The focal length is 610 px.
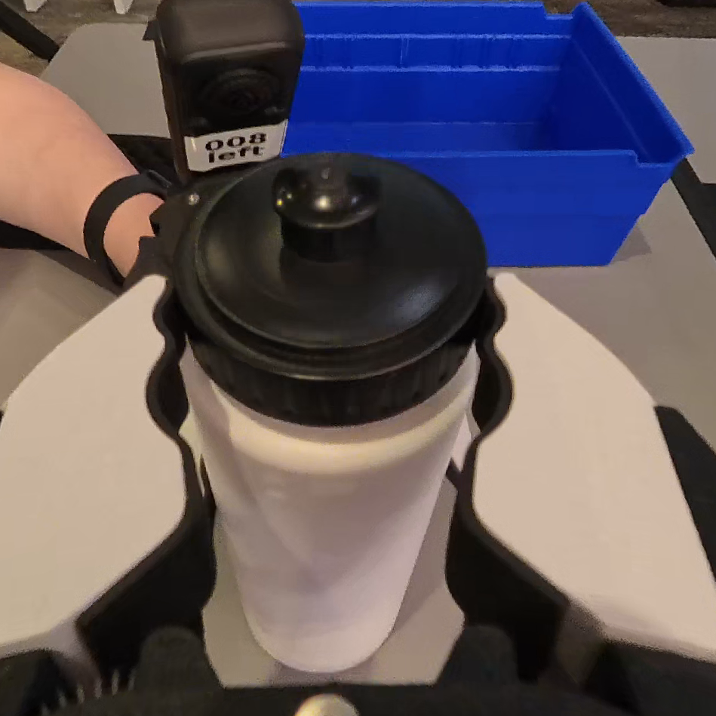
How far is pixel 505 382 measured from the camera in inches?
3.85

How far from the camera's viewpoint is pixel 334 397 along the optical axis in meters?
0.113

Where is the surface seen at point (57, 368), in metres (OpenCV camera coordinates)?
(-0.049, 0.001, 0.097)

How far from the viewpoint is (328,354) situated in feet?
0.362

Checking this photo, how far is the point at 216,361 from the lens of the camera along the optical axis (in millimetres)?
118

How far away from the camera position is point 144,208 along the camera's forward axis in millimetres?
321

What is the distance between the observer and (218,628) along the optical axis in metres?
0.279

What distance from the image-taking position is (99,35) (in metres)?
0.624

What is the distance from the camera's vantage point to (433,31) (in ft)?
1.568

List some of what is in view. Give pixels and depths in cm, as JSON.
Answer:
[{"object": "black lid", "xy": [338, 292], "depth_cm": 11.4}]
